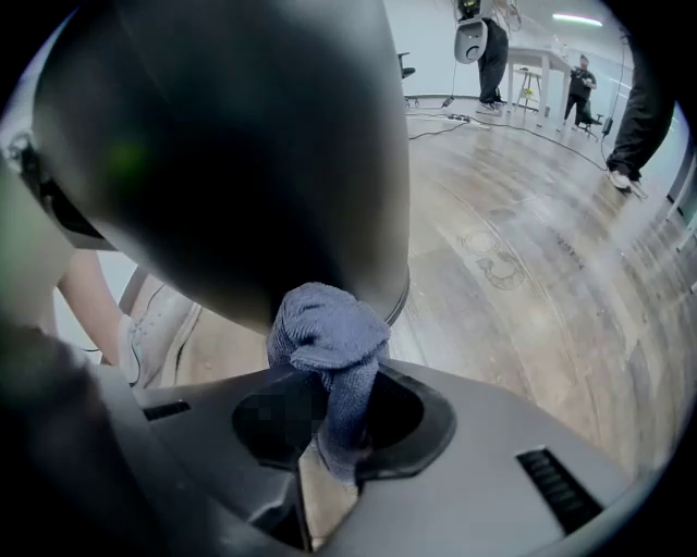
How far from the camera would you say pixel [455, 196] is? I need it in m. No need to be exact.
approximately 0.27 m
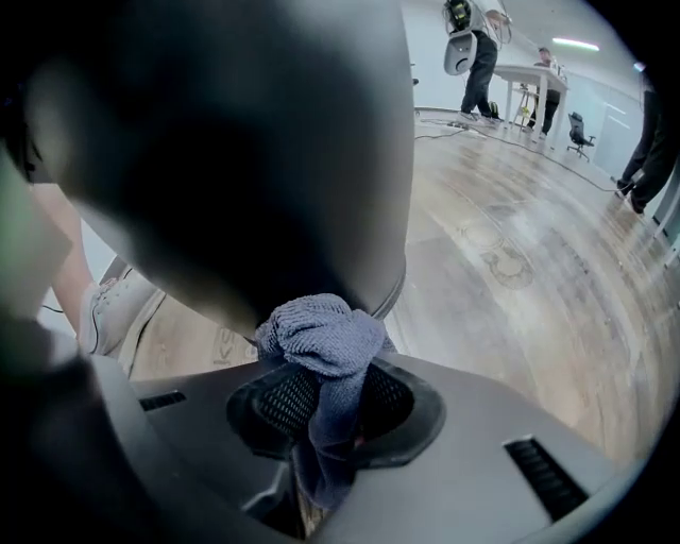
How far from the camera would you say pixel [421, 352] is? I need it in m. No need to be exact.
approximately 0.11 m
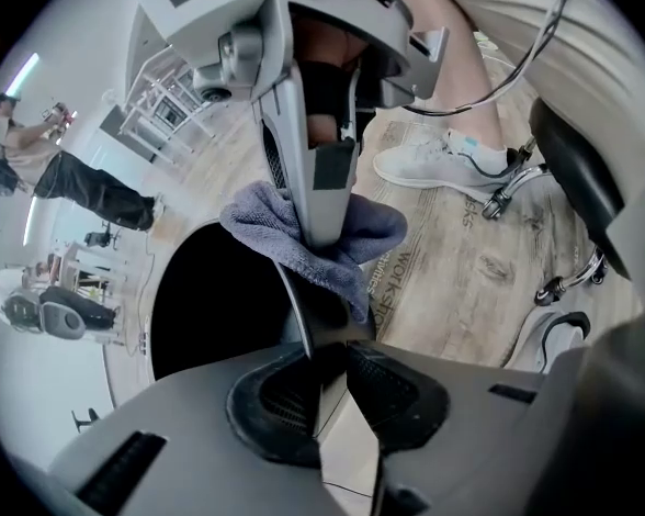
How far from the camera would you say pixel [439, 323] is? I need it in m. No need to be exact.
approximately 0.24 m
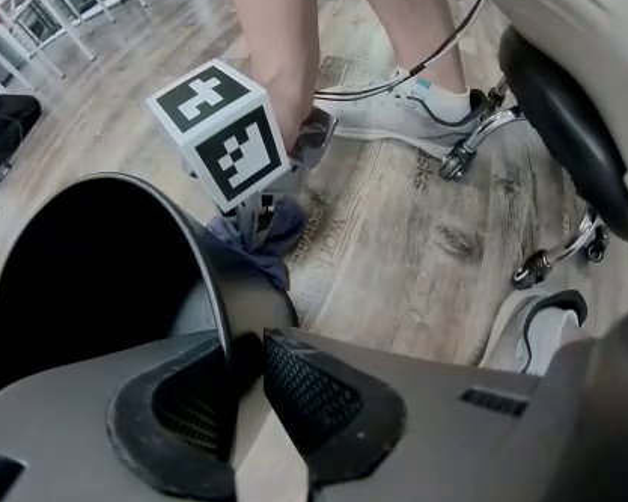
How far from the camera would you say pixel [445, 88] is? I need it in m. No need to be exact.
approximately 0.26 m
